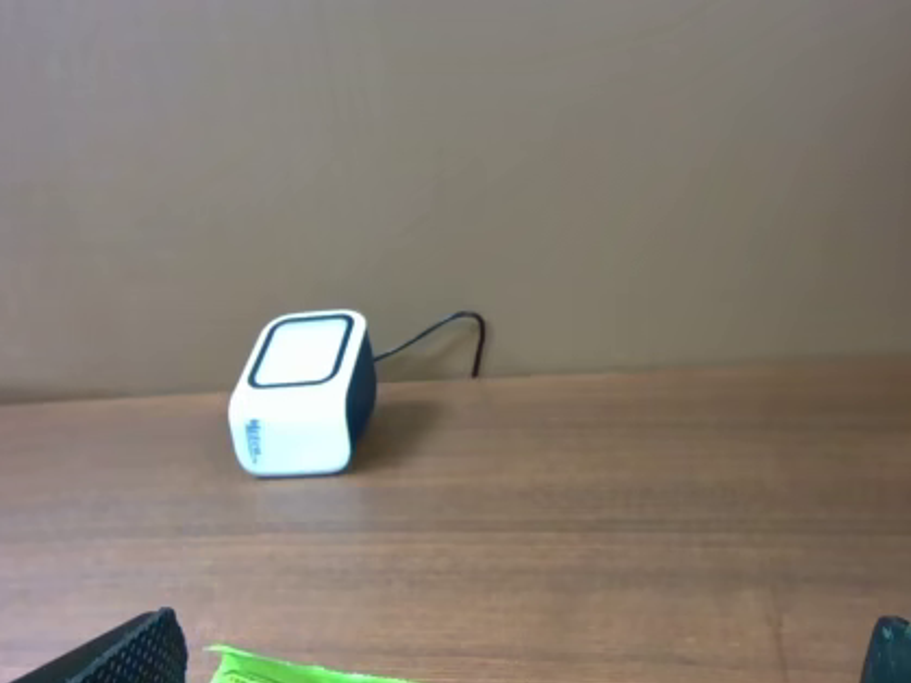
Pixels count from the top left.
> Turning the camera which way, right or left, would succeed in moving the white box-shaped scanner toward the centre of the frame?
left
> If a grasp were aimed at the exact centre of this view, on which side of the gripper would the white box-shaped scanner be, left or right?
left
